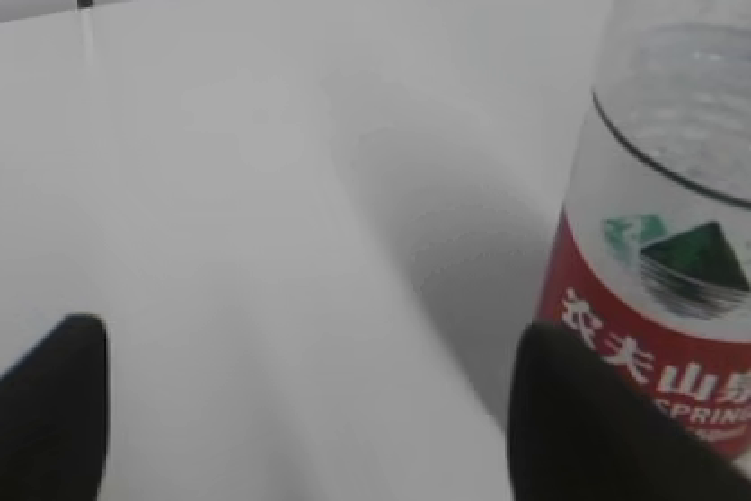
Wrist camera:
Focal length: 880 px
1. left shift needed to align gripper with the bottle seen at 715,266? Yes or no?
no
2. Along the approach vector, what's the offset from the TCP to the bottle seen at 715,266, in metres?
Estimated 0.052 m.
